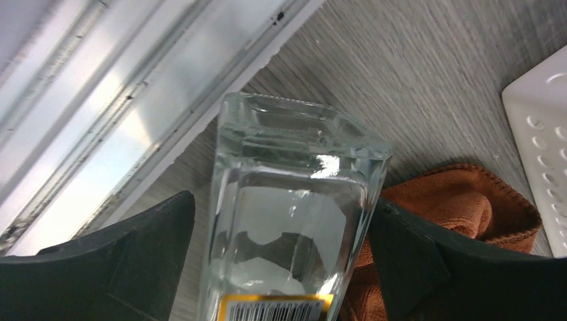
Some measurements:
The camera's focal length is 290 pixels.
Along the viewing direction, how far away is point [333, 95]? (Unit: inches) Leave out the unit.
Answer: 5.8
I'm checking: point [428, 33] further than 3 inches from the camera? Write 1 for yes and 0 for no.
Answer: 1
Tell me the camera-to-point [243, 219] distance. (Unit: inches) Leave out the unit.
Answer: 3.8
